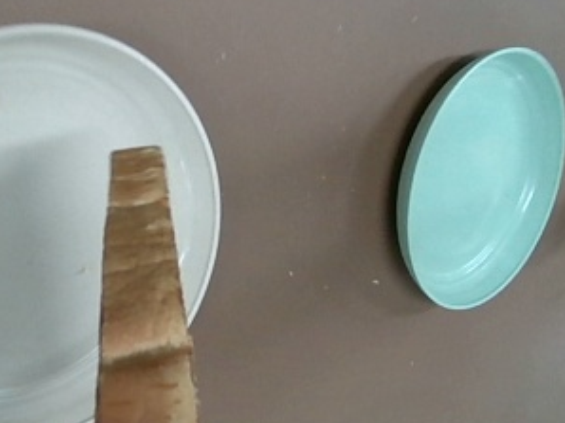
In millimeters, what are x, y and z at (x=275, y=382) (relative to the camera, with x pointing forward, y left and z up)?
(508, 6, -117)

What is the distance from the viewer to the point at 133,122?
1.212ft

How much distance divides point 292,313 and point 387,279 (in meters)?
0.099

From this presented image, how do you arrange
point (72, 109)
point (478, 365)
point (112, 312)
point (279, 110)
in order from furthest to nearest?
point (478, 365), point (279, 110), point (72, 109), point (112, 312)

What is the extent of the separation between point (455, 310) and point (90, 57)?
42.0 cm

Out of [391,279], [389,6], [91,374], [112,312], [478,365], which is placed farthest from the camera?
[478,365]

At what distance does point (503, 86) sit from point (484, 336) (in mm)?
236

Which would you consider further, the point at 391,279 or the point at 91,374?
the point at 391,279

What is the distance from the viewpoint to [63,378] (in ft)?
1.220

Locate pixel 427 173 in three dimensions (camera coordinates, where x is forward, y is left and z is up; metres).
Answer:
(0.557, -0.105, 0.028)

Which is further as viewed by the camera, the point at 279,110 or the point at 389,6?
the point at 389,6

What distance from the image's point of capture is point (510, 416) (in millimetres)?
777

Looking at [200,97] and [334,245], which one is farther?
[334,245]

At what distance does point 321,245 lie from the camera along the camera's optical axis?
507 millimetres

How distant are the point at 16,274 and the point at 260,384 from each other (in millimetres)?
210

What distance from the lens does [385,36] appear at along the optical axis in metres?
0.500

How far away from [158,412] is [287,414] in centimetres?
41.4

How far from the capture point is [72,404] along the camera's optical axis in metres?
0.371

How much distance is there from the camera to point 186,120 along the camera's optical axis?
0.380 meters

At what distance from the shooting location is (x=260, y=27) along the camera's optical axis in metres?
0.423

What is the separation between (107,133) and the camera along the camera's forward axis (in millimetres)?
363

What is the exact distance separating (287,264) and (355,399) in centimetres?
15.3

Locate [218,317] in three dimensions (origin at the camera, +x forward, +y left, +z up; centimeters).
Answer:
(45.5, 4.0, -6.6)
